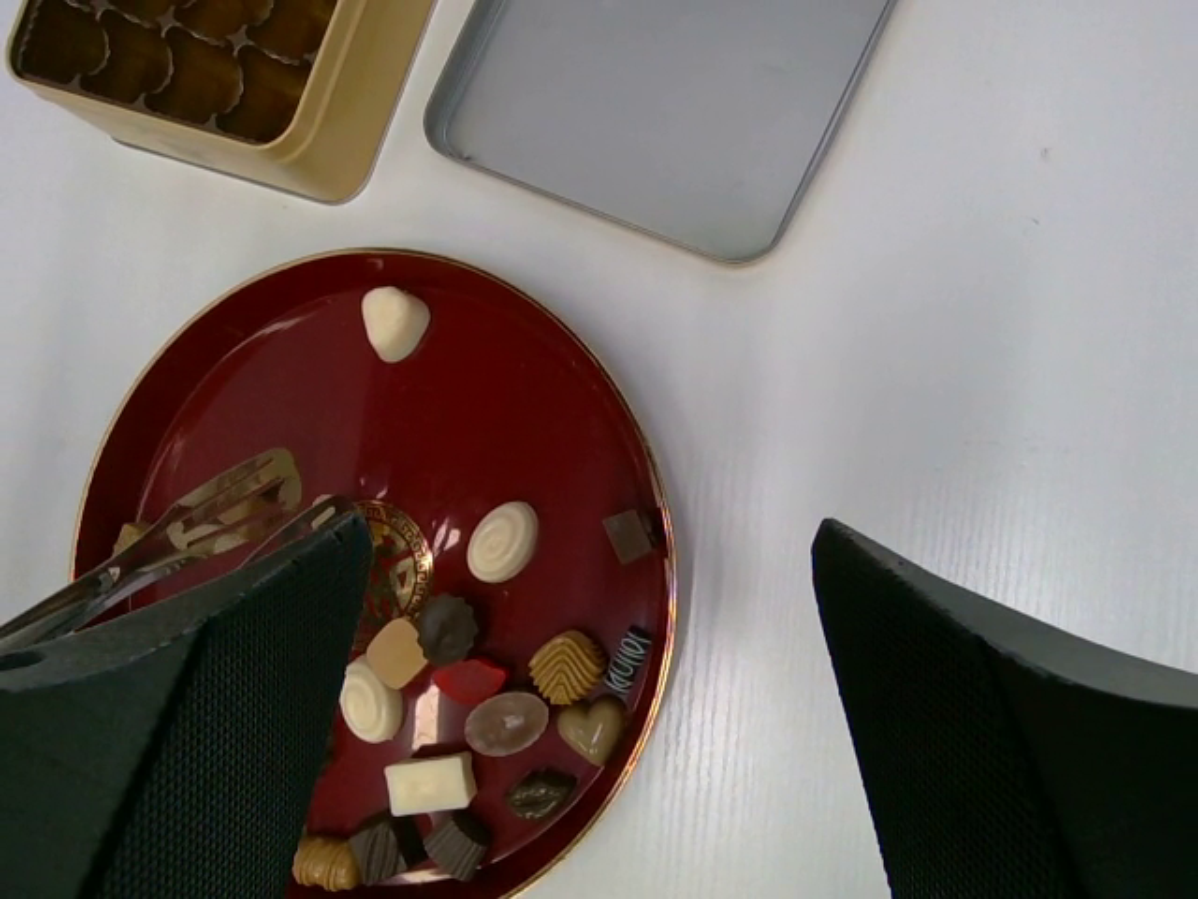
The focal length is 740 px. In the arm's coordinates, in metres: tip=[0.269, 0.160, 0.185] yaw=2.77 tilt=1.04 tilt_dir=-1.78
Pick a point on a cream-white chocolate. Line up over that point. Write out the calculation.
Cream-white chocolate: pixel (422, 785)
Spot straight below the gripper: (700, 545)
Error right in the image ≈ -0.118 m
Error up in the image ≈ -0.102 m
Image right, in the arm's axes = (cos(yaw), sin(yaw)) = (cos(2.77), sin(2.77)) = (-0.932, 0.363)
Image up, in the arm's axes = (-sin(yaw), cos(yaw)) = (-0.363, -0.932)
Move = error right × image right + error up × image up = -0.118 × (-0.932, 0.363) + (-0.102) × (-0.363, -0.932) = (0.147, 0.052) m
Goal = tip + move = (0.269, 0.160) + (0.147, 0.052) = (0.416, 0.212) m
Length of the move = √(0.147² + 0.052²) = 0.156 m
Lined up before the move (within 0.02 m)? 0.156 ≥ 0.02, so no
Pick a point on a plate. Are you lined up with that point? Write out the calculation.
Plate: pixel (500, 412)
Spot straight below the gripper: (700, 545)
Error right in the image ≈ -0.090 m
Error up in the image ≈ 0.060 m
Image right, in the arm's axes = (cos(yaw), sin(yaw)) = (cos(2.77), sin(2.77)) = (-0.932, 0.363)
Image up, in the arm's axes = (-sin(yaw), cos(yaw)) = (-0.363, -0.932)
Move = error right × image right + error up × image up = -0.090 × (-0.932, 0.363) + 0.060 × (-0.363, -0.932) = (0.062, -0.089) m
Goal = tip + move = (0.269, 0.160) + (0.062, -0.089) = (0.331, 0.071) m
Length of the move = √(0.062² + (-0.089)²) = 0.108 m
Lined up (within 0.02 m)? 0.108 ≥ 0.02, so no
